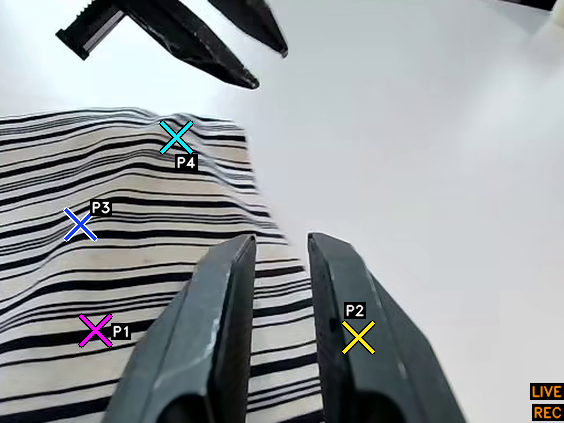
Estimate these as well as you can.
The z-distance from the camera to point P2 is 2.3 inches.
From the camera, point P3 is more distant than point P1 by 1.2 inches.
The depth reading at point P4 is 8.7 inches.
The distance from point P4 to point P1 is 5.0 inches.
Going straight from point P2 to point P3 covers 6.3 inches.
